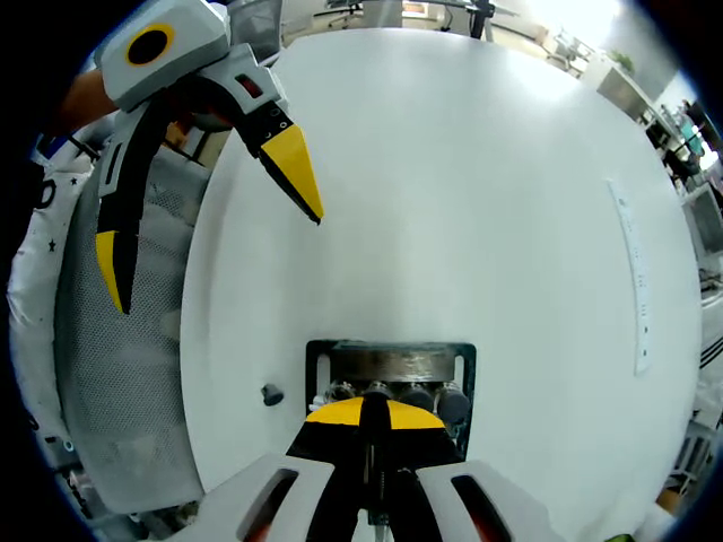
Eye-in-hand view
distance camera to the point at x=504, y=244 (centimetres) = 20.0
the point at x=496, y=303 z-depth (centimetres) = 19.0
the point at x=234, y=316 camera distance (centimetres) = 19.7
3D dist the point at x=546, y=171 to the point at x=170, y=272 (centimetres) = 47.6
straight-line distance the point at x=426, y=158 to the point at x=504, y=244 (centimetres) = 11.7
